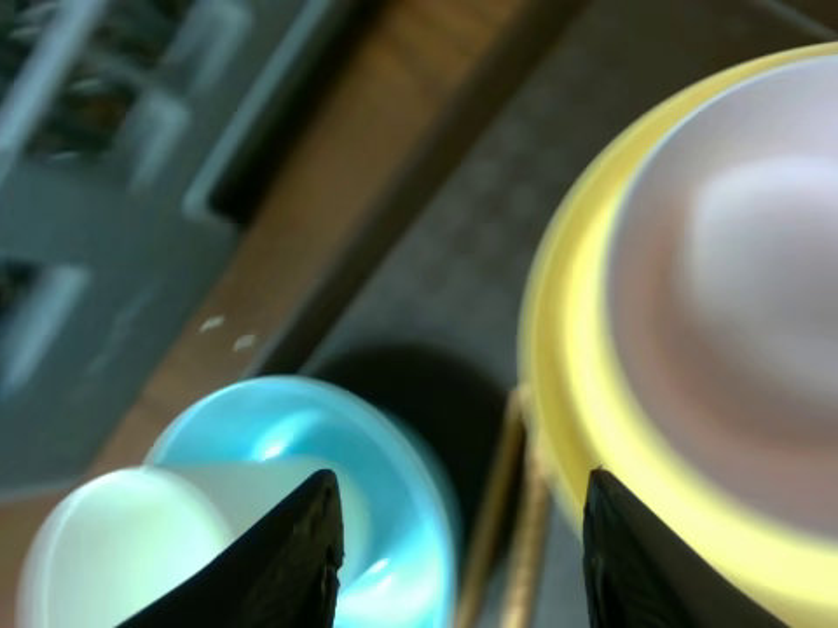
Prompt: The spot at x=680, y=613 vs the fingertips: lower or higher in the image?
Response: Lower

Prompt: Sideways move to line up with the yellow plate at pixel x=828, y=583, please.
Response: Right by 114 millimeters

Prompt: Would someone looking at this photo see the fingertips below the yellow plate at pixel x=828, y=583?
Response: No

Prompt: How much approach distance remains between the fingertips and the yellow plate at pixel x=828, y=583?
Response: Roughly 51 millimeters

